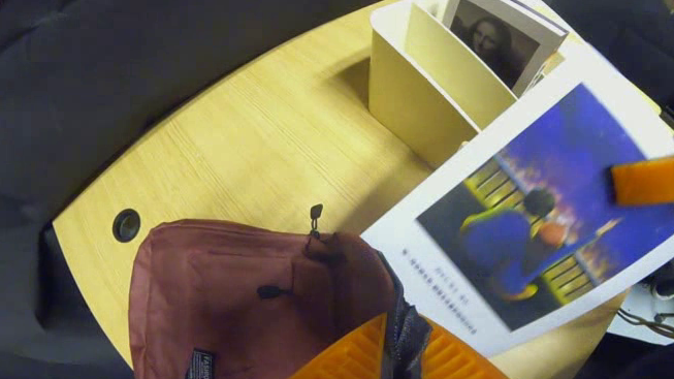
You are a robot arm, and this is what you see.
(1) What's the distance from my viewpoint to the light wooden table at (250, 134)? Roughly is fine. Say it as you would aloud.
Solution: four hundred ninety-seven millimetres
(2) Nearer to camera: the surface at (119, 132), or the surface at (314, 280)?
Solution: the surface at (314, 280)
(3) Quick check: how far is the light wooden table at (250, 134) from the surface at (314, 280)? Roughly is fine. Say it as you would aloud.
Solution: two hundred eighty-eight millimetres
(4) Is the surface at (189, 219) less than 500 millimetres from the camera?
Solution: yes
